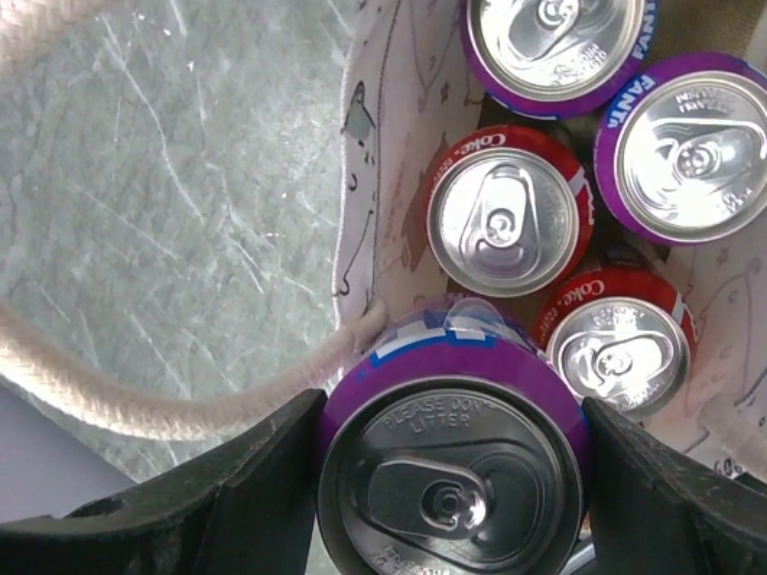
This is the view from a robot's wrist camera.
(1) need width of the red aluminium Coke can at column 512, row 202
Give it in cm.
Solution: 5.9 centimeters wide.
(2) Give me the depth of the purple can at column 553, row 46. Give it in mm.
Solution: Depth: 176 millimeters.
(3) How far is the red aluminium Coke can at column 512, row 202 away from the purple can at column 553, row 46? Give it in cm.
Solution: Around 5.0 centimeters.
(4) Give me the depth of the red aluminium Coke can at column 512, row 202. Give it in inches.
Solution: Depth: 7.7 inches.
